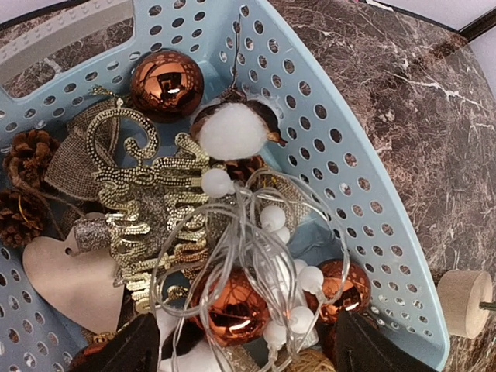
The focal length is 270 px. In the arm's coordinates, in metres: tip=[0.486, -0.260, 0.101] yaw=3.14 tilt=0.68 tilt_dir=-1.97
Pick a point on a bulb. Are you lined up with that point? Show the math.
Bulb: pixel (218, 185)
Going straight down, the gripper lands at: (226, 307)
Gap right in the picture ≈ -0.003 m
Gap up in the picture ≈ 0.064 m
Picture right, in the arm's axes = (cos(yaw), sin(yaw)) = (cos(3.14), sin(3.14)) = (-1.000, 0.002)
Picture up, in the arm's axes = (-sin(yaw), cos(yaw)) = (-0.002, -1.000)
Move = gap right * picture right + gap up * picture up = -0.003 * (-1.000, 0.002) + 0.064 * (-0.002, -1.000) = (0.003, -0.064) m
Goal = tip + move = (0.486, -0.260) + (0.003, -0.064) = (0.489, -0.324) m
Length of the move = sqrt(0.003^2 + (-0.064)^2) = 0.064 m
Lined up (within 0.02 m)? 0.064 >= 0.02, so no
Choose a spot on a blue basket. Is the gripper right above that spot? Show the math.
Blue basket: pixel (329, 153)
Going straight down, the gripper lands at: (226, 307)
Gap right in the picture ≈ 0.055 m
Gap up in the picture ≈ 0.080 m
Picture right, in the arm's axes = (cos(yaw), sin(yaw)) = (cos(3.14), sin(3.14)) = (-1.000, 0.002)
Picture up, in the arm's axes = (-sin(yaw), cos(yaw)) = (-0.002, -1.000)
Move = gap right * picture right + gap up * picture up = 0.055 * (-1.000, 0.002) + 0.080 * (-0.002, -1.000) = (-0.055, -0.080) m
Goal = tip + move = (0.486, -0.260) + (-0.055, -0.080) = (0.431, -0.340) m
Length of the move = sqrt((-0.055)^2 + (-0.080)^2) = 0.097 m
Lined up (within 0.02 m)? 0.097 >= 0.02, so no
